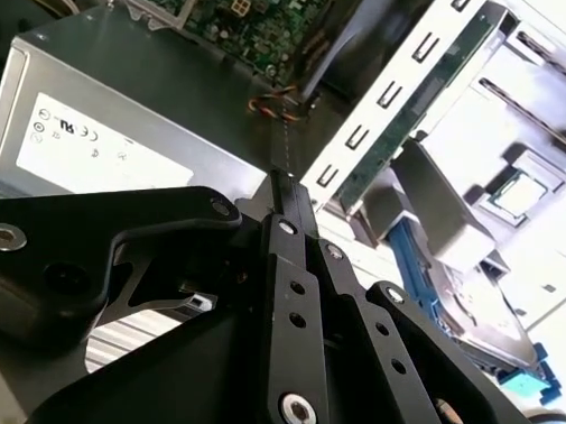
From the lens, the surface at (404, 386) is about 7.8 centimetres away.
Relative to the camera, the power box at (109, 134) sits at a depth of 20.7 centimetres.
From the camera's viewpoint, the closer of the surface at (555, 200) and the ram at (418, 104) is the ram at (418, 104).
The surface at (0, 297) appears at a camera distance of 6.3 centimetres.
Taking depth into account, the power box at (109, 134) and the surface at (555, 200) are 37.8 centimetres apart.
